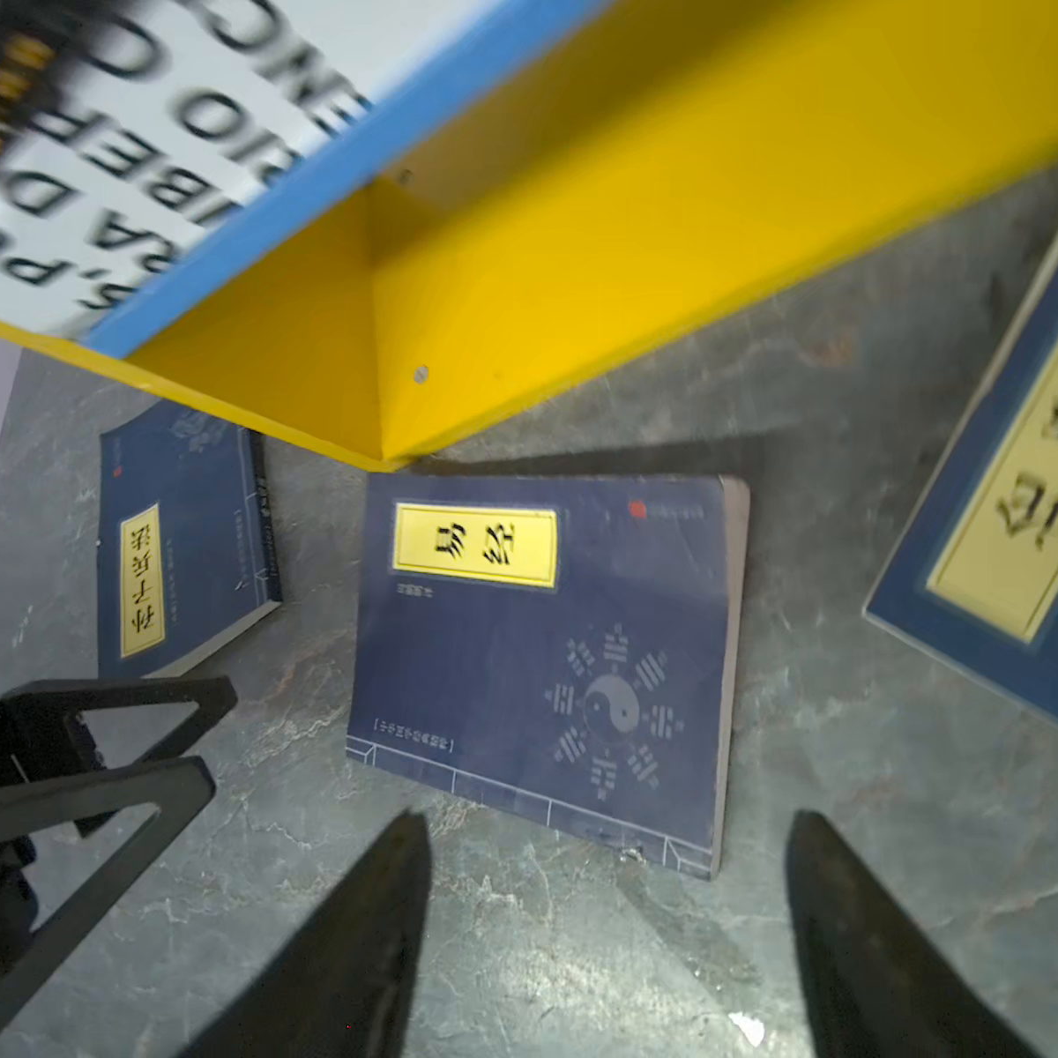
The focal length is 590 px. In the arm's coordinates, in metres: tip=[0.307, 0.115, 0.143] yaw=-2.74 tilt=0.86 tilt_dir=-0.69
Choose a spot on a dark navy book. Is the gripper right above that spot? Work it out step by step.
Dark navy book: pixel (547, 607)
Going straight down, the gripper lands at: (777, 758)
Gap right in the image: about -0.089 m
Gap up in the image: about 0.054 m
Image right, in the arm's axes = (cos(yaw), sin(yaw)) = (cos(-2.74), sin(-2.74)) = (-0.920, -0.391)
Image up, in the arm's axes = (-sin(yaw), cos(yaw)) = (0.391, -0.920)
Move = gap right * image right + gap up * image up = -0.089 * (-0.920, -0.391) + 0.054 * (0.391, -0.920) = (0.103, -0.015) m
Target = tip + move = (0.307, 0.115) + (0.103, -0.015) = (0.410, 0.100) m
Length of the move = sqrt(0.103^2 + (-0.015)^2) = 0.104 m
Lined up (within 0.02 m)? 0.104 >= 0.02, so no
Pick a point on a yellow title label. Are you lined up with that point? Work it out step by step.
Yellow title label: pixel (142, 531)
Going straight down, the gripper lands at: (777, 758)
Gap right in the image: about -0.401 m
Gap up in the image: about 0.118 m
Image right, in the arm's axes = (cos(yaw), sin(yaw)) = (cos(-2.74), sin(-2.74)) = (-0.920, -0.391)
Image up, in the arm's axes = (-sin(yaw), cos(yaw)) = (0.391, -0.920)
Move = gap right * image right + gap up * image up = -0.401 * (-0.920, -0.391) + 0.118 * (0.391, -0.920) = (0.415, 0.048) m
Target = tip + move = (0.307, 0.115) + (0.415, 0.048) = (0.722, 0.163) m
Length of the move = sqrt(0.415^2 + 0.048^2) = 0.418 m
Lined up (within 0.02 m)? 0.418 >= 0.02, so no
